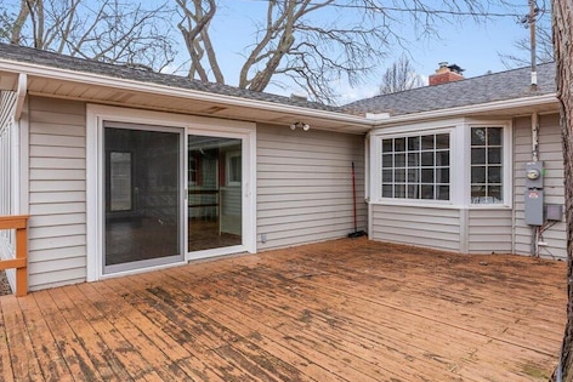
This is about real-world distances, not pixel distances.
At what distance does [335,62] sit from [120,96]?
10560 millimetres

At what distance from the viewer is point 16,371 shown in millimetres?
2201

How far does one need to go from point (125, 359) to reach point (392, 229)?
5500 mm

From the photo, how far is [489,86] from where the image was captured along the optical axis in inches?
287

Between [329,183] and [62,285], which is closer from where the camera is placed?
[62,285]

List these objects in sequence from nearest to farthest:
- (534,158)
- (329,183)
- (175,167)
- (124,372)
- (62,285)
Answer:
(124,372)
(62,285)
(175,167)
(534,158)
(329,183)

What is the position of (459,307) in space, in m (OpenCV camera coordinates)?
(1.62, 1.10, 3.59)

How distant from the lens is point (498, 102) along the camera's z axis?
542 cm

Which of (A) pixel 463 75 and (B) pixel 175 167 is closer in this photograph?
(B) pixel 175 167

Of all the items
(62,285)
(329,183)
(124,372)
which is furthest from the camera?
(329,183)

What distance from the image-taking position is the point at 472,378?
2.33 meters

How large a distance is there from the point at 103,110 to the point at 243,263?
2717 mm

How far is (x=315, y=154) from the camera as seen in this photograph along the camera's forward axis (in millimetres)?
6827

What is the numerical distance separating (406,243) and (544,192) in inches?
85.3

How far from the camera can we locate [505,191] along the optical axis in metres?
6.05

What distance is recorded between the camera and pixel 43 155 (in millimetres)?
3802

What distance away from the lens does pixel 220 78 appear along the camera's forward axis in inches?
532

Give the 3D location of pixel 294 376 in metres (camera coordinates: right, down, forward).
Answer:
(0.04, 1.16, 2.28)

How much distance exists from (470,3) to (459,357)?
1141 cm

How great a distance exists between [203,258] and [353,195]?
3645 mm

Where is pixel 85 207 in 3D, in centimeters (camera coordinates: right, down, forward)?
(-238, 20, 413)

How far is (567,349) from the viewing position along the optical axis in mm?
2078

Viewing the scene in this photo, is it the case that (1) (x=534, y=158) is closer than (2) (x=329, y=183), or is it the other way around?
(1) (x=534, y=158)
